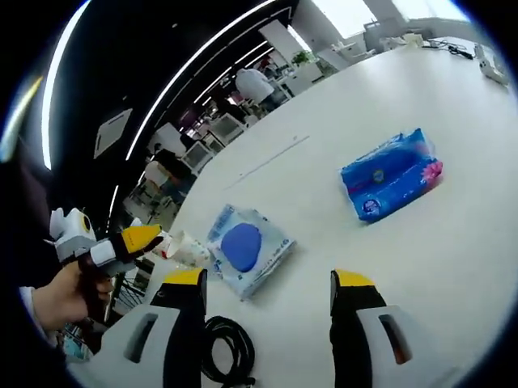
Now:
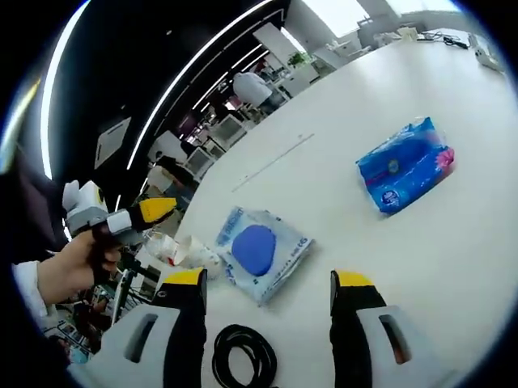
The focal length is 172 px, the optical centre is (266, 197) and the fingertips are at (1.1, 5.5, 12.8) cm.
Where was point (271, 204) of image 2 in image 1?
[260, 204]
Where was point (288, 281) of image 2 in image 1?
[269, 279]
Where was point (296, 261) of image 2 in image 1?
[277, 261]
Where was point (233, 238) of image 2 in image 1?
[223, 234]
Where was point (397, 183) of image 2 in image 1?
[380, 193]
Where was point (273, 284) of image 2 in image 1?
[254, 280]
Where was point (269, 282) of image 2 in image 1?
[252, 278]
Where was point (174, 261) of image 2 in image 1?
[167, 254]
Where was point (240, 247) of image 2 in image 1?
[229, 244]
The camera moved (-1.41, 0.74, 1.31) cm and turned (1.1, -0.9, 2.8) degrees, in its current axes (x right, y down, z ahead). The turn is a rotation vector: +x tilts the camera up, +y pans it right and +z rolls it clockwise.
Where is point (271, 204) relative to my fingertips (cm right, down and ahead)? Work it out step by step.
Same point in image 1: (260, 204)
Lens distortion: small
Without the rotation = (260, 204) rotated by (-1.1, 0.9, -2.8) degrees = (263, 208)
Disparity in x = 263 - 271 = -8 px, too small to triangulate
Estimated depth ≈ 32.6 cm
Right of the camera = (x - centre x) * depth / focal length = (271 - 266) * 32.6 / 172 = 0.9 cm
Down from the camera = (y - centre y) * depth / focal length = (204 - 197) * 32.6 / 172 = 1.3 cm
Offset = (right, down, depth) - fingertips = (0.9, 1.3, 32.6) - (1.1, 5.5, 12.8) = (-0.2, -4.2, 19.8) cm
If I closed now, would that point be between the fingertips? no
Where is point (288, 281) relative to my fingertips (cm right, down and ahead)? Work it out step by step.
Same point in image 1: (269, 279)
Lens distortion: too large to triangulate
Estimated depth ≈ 19.1 cm
Right of the camera ≈ 2.7 cm
Down from the camera ≈ 10.4 cm
Offset = (right, down, depth) - fingertips = (2.7, 10.4, 19.1) - (1.1, 5.5, 12.8) = (1.6, 4.9, 6.3) cm
If I closed now, would that point be between the fingertips? no
